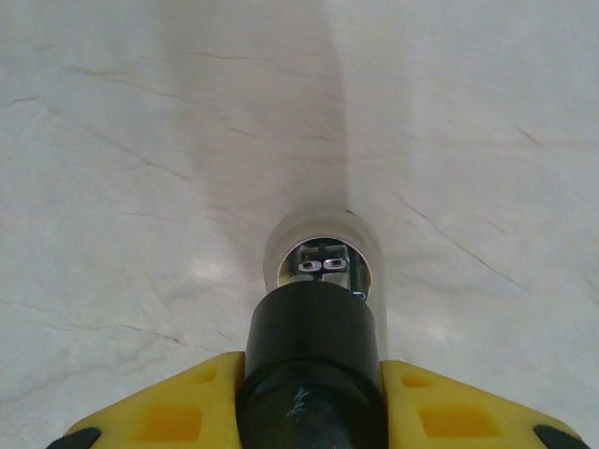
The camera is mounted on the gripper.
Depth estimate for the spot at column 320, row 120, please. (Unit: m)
Approximately 0.136 metres
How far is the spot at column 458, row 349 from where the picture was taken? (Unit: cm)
Approximately 15.5 centimetres
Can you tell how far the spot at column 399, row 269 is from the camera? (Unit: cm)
Approximately 14.8 centimetres
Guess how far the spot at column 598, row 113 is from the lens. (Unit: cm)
Approximately 12.4 centimetres
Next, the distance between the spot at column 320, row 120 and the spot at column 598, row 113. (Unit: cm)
Approximately 8.3 centimetres
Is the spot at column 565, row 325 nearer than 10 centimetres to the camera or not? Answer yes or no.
No
